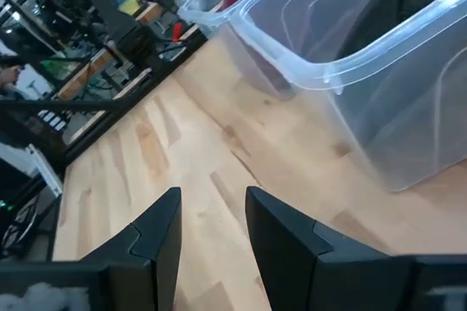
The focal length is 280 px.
Suppose you drive the end effector forward by 60 millimetres. Would you still come up short of the bin at (379, 69)?

nope

Tell me which way, left or right, the TCP should go for the bin at (379, 69).

right

How far above or below the gripper's pointing line is the bin at (379, 69) in the wrist camera image? I need it in millimeters. Positive means up.

+47

